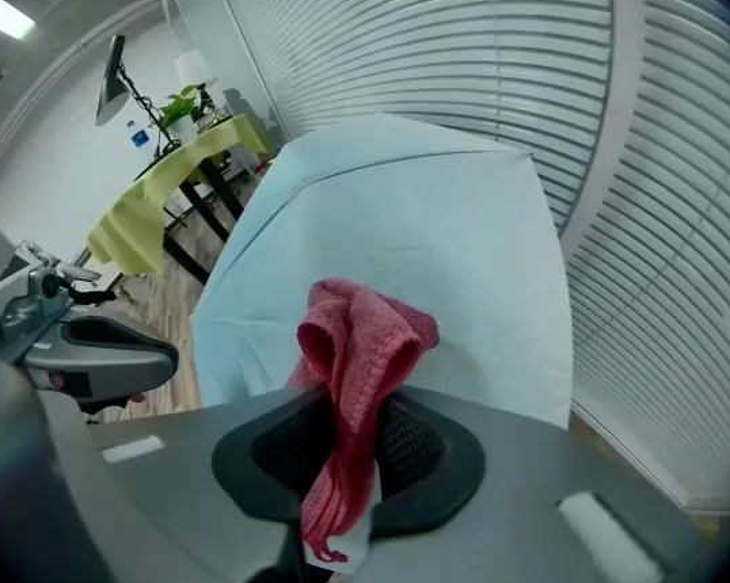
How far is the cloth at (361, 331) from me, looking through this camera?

Roughly 8.8 cm from the viewpoint.

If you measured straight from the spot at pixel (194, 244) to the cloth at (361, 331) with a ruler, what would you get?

251.5 cm

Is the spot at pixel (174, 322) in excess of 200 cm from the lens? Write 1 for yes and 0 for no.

0

